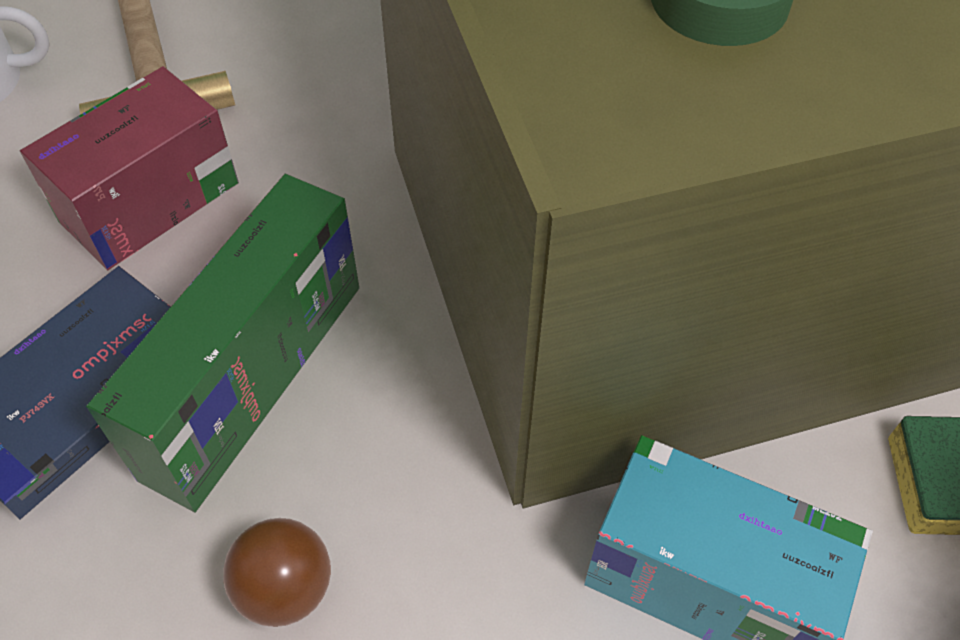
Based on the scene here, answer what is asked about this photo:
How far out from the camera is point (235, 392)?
0.562 metres

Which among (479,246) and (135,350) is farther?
(135,350)

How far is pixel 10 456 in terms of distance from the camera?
22.46 inches

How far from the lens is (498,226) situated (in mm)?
433

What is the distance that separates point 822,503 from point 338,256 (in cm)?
32.9

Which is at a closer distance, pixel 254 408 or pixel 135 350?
pixel 135 350

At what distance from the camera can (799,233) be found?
0.417 meters

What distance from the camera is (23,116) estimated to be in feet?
2.487

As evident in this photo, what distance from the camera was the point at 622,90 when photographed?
396 millimetres

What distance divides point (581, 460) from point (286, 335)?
7.56 inches

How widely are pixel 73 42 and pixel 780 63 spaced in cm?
61.9

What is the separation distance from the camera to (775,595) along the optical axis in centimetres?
47.3

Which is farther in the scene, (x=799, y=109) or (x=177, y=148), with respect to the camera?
(x=177, y=148)

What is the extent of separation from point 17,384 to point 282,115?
0.939 feet

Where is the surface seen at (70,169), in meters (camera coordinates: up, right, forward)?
(0.096, -0.262, 0.629)

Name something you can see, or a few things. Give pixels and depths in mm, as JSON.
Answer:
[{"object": "box", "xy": [133, 166], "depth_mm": 635}]

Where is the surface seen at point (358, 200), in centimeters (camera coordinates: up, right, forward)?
(8.7, -8.8, 71.3)

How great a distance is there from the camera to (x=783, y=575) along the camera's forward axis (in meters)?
0.479
